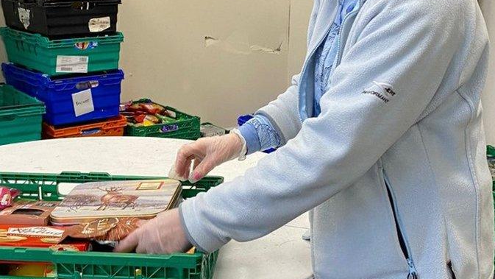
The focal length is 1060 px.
What's the depth to the black plastic crate near (60, 14)?
a. 29.7 feet
b. 14.8 feet
b. 14.8 feet
